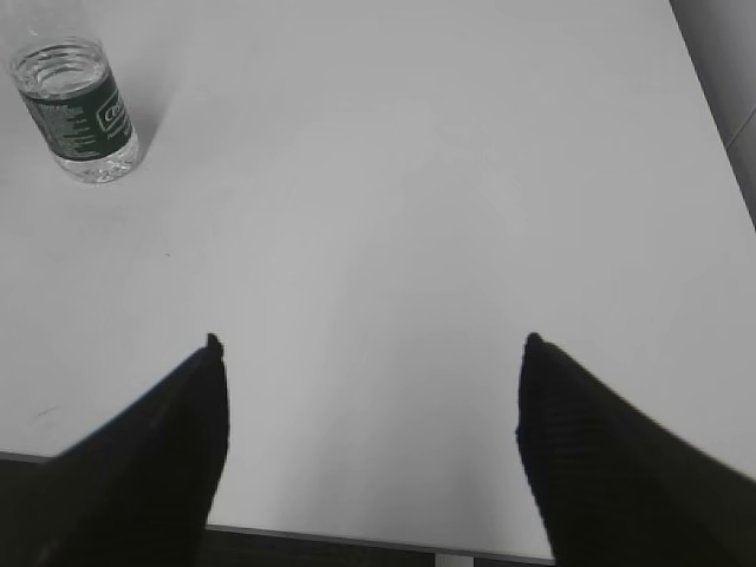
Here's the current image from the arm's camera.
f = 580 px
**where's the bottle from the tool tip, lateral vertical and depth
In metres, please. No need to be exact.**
0.19 to the left; 0.04 up; 0.28 forward

